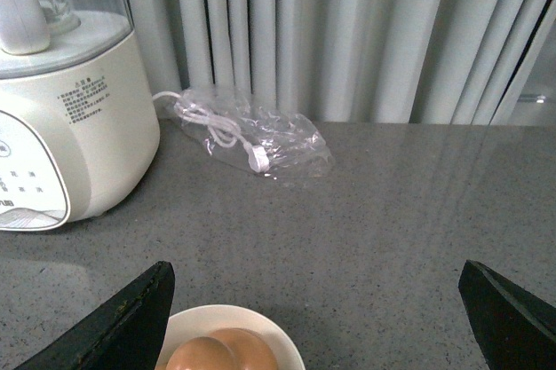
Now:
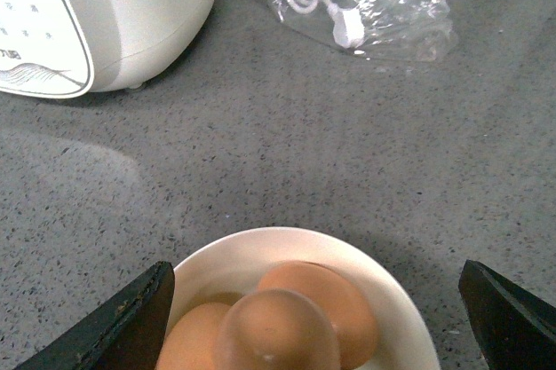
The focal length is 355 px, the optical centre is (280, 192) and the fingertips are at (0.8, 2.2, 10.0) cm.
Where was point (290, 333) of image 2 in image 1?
[209, 361]
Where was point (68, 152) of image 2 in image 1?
[45, 271]
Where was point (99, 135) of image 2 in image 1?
[69, 255]
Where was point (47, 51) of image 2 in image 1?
[36, 199]
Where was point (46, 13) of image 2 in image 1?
[40, 176]
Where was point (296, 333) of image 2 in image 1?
[212, 360]
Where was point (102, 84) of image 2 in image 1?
[74, 217]
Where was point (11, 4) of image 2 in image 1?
[15, 172]
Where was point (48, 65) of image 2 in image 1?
[34, 208]
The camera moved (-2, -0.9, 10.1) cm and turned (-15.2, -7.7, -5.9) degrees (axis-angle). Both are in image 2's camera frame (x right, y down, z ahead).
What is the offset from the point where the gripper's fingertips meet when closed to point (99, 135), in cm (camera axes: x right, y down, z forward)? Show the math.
Match in image 1: (69, 255)
Lens distortion: small
With the camera's turn undone = (69, 255) rotated by (15.2, 7.7, 5.9) degrees = (130, 141)
Shift in x = 130 - 99 = 31 px
Pixels from centre = 130 - 280 = -150 px
Depth = (focal length × move right - pixels from centre × move ahead) / shift = (355 × (-2) - (-150) × 10.1) / 31 = (-710 - (-1515)) / 31 = 805 / 31 = 26.0 cm
Right of the camera ≈ -13.4 cm
Down from the camera ≈ -4.3 cm
From the fingertips = (right, down, depth) - fingertips = (-13.4, -4.3, 26.0) - (0.8, 2.2, 10.0) = (-14.2, -6.5, 16.0) cm
Between the fingers? no
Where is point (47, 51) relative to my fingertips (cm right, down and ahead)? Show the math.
Match in image 1: (36, 199)
Lens distortion: small
With the camera's turn undone = (36, 199) rotated by (15.2, 7.7, 5.9) degrees = (98, 84)
Shift in x = 98 - 47 = 51 px
Pixels from centre = 98 - 280 = -182 px
Depth = (focal length × move right - pixels from centre × move ahead) / shift = (355 × (-2) - (-182) × 10.1) / 51 = (-710 - (-1838.2)) / 51 = 1128.2 / 51 = 22.1 cm
Right of the camera ≈ -14.7 cm
Down from the camera ≈ -8.9 cm
From the fingertips = (right, down, depth) - fingertips = (-14.7, -8.9, 22.1) - (0.8, 2.2, 10.0) = (-15.5, -11.1, 12.1) cm
Between the fingers? no
